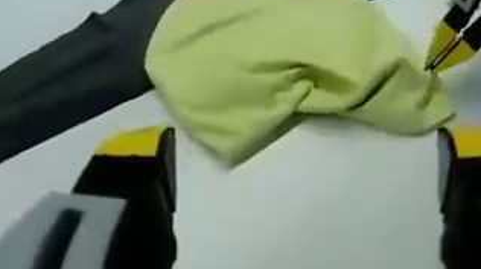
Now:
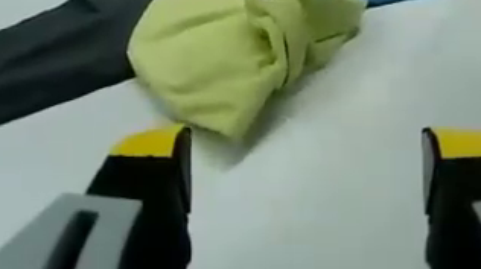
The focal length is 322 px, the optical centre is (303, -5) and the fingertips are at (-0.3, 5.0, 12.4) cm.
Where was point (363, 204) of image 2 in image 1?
[378, 195]
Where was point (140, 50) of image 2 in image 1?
[156, 63]
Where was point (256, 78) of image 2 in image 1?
[269, 82]
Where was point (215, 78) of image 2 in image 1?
[230, 85]
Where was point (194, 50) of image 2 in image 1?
[207, 59]
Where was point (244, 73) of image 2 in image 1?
[257, 78]
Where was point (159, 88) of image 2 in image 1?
[177, 98]
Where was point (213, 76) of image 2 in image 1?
[228, 83]
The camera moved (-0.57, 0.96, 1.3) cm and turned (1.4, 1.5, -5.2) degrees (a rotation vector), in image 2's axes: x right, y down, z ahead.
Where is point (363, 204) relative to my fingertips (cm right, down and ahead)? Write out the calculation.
In image 1: (378, 195)
Lens distortion: too large to triangulate
Depth ≈ 18.6 cm
Right of the camera ≈ 4.2 cm
Down from the camera ≈ 14.5 cm
From the fingertips = (right, down, depth) − fingertips = (4.2, 14.5, 18.6) − (-0.3, 5.0, 12.4) = (4.5, 9.5, 6.2) cm
If I closed now, would that point be between the fingertips? no
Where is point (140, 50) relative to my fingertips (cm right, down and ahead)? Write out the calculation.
In image 1: (156, 63)
Lens distortion: too large to triangulate
Depth ≈ 25.9 cm
Right of the camera ≈ -14.5 cm
Down from the camera ≈ 5.0 cm
From the fingertips = (right, down, depth) − fingertips = (-14.5, 5.0, 25.9) − (-0.3, 5.0, 12.4) = (-14.2, 0.0, 13.5) cm
If I closed now, would that point be between the fingertips? no
